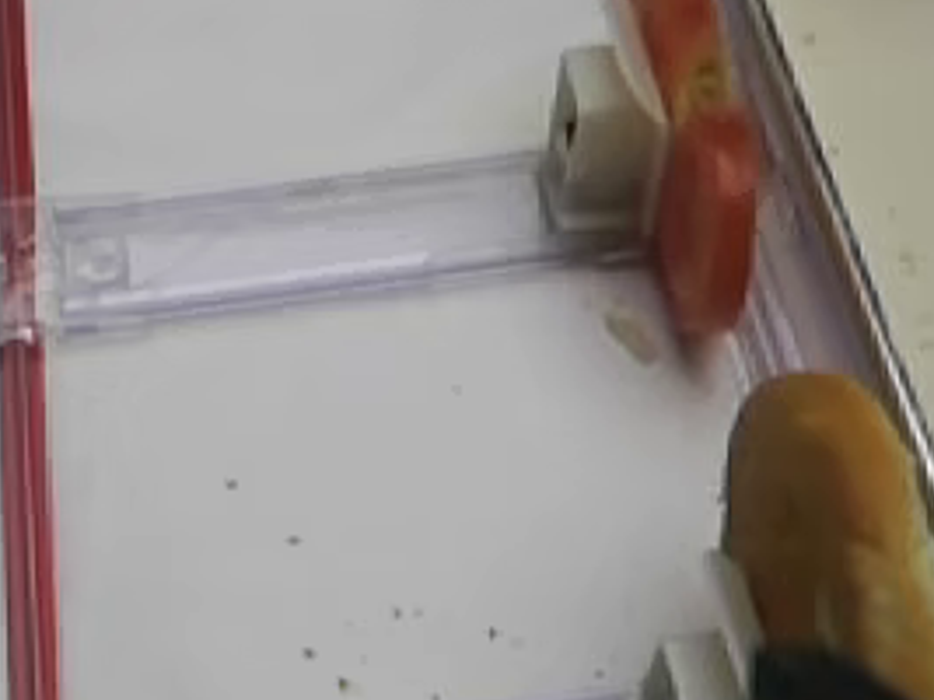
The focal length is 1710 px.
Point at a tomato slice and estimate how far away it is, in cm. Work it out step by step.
Position in the image: (708, 197)
Edge pixels: (694, 338), (712, 111)
Size in pixels = √((712 - 694)² + (338 - 111)²) = 228 px
Actual size ≈ 4.7 cm
Distance = focal length · actual size / size in pixels = 1710 · 4.7 / 228 = 35.2 cm
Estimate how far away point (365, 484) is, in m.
0.369
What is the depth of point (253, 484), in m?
0.371
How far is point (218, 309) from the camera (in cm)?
39.6
